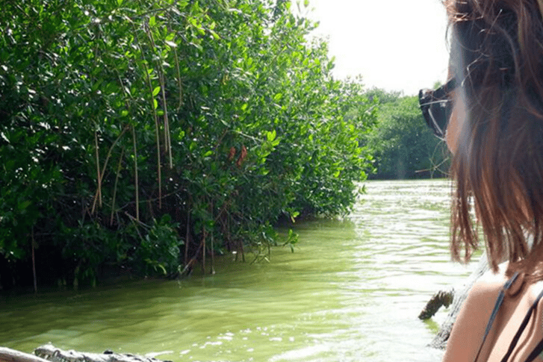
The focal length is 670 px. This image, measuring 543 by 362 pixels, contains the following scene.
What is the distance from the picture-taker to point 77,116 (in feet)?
21.3

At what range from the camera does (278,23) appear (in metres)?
9.86

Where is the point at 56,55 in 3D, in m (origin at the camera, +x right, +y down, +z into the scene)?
(-2.13, -1.24, 6.62)

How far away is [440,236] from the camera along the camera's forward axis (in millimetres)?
12069

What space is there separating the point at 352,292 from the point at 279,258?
263cm

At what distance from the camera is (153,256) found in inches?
287

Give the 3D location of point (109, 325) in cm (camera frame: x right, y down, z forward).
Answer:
(-143, 127, 588)

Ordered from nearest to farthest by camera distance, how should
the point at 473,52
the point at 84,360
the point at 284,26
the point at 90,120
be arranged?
the point at 473,52, the point at 84,360, the point at 90,120, the point at 284,26

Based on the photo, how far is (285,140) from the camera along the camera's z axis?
31.2 feet

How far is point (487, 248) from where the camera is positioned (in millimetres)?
1029

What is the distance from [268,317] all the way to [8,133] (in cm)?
295

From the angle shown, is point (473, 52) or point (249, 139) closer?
point (473, 52)

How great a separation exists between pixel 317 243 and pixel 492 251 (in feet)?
34.2

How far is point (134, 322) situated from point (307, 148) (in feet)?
16.6

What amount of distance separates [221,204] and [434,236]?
5.34m

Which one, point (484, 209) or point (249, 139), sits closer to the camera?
point (484, 209)

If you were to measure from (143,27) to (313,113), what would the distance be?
18.4 feet

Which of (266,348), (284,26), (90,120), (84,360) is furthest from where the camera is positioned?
(284,26)

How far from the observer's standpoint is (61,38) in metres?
6.54

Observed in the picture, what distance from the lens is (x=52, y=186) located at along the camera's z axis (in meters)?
6.80

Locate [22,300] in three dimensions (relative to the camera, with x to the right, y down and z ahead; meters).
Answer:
(-2.60, 1.25, 6.95)

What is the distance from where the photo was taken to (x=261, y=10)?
897 centimetres

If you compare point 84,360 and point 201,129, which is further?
point 201,129
